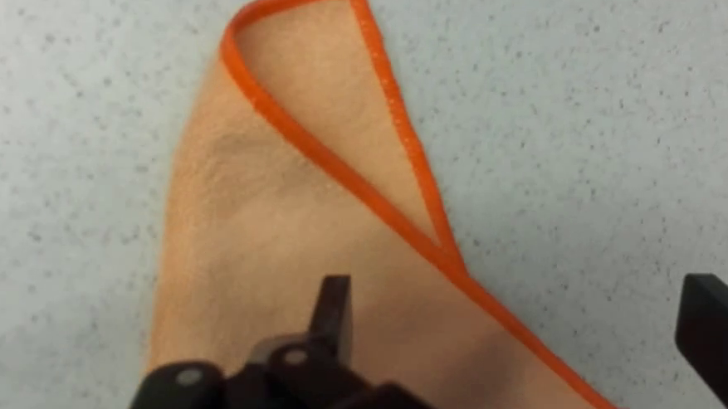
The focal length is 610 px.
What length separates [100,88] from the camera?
17.2 centimetres

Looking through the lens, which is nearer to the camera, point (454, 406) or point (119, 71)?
point (119, 71)

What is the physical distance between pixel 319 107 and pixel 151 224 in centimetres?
6.1

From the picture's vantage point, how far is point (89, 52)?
0.170 m

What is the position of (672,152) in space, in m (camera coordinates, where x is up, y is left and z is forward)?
(0.021, -0.124, 0.240)

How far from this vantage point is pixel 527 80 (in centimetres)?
21.6

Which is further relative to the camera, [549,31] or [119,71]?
[549,31]

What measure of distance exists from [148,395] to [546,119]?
0.548 ft

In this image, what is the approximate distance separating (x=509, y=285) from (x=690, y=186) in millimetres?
93

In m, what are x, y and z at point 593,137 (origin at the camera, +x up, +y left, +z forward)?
(0.025, -0.087, 0.227)

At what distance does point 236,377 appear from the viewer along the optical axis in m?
0.117

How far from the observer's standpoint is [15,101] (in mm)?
165

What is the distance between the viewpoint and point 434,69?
0.204m

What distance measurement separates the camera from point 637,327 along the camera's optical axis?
0.240 meters

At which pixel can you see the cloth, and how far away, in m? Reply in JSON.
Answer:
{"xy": [250, 209], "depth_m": 0.186}

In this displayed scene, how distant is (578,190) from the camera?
227 mm

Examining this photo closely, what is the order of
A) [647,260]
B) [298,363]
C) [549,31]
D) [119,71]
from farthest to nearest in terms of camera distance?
1. [647,260]
2. [549,31]
3. [119,71]
4. [298,363]

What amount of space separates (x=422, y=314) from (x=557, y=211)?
6.5 cm
